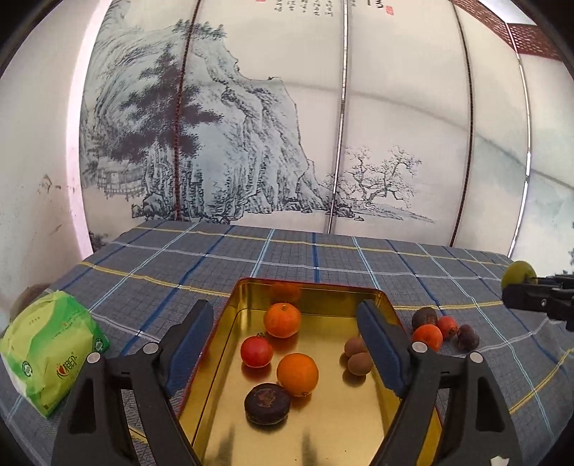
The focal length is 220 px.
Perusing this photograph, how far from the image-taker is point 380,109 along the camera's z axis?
1.775ft

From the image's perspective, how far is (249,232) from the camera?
527 mm

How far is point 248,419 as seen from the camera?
13.6 cm

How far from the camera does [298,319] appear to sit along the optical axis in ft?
0.742

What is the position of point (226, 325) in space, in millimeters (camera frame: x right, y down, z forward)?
(-60, 82, 206)

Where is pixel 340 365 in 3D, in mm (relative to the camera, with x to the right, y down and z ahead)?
(56, 125, 199)

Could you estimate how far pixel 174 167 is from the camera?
0.595 m

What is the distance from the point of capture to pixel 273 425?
0.133 m

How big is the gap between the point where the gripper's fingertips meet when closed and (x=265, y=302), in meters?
0.138

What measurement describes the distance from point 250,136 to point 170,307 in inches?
20.08

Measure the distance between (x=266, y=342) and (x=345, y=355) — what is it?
8.9 centimetres

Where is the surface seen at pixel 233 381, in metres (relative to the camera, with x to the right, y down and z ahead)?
(-0.048, 0.127, 0.170)

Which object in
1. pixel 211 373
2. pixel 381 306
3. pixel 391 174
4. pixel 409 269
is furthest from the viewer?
pixel 391 174

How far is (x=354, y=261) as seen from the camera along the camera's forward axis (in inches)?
16.85

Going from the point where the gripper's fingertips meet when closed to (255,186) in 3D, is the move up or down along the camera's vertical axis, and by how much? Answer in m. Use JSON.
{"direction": "up", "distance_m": 0.206}

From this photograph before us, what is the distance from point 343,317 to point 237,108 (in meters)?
0.594

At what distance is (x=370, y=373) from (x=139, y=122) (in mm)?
836

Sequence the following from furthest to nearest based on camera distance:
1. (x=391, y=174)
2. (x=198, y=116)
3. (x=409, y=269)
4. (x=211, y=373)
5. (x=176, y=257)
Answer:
1. (x=391, y=174)
2. (x=198, y=116)
3. (x=409, y=269)
4. (x=176, y=257)
5. (x=211, y=373)

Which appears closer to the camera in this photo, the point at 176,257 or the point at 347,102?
the point at 176,257

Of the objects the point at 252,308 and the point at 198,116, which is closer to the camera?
the point at 252,308

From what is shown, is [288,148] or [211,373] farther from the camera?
[288,148]

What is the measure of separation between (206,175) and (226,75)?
1.045 feet

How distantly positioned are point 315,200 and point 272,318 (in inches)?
19.72

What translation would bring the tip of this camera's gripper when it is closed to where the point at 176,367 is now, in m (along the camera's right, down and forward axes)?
(-0.040, 0.011, -0.066)

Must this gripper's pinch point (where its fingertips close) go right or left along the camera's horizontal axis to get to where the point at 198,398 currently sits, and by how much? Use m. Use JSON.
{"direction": "left", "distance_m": 0.065}

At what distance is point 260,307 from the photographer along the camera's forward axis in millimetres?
265

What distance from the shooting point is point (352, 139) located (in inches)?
23.20
